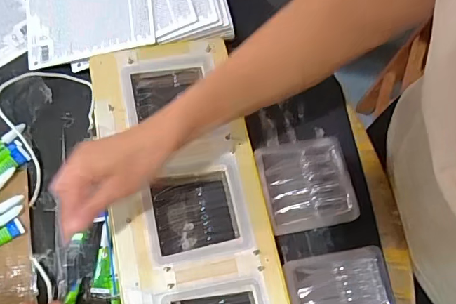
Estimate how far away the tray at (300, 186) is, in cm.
49.0
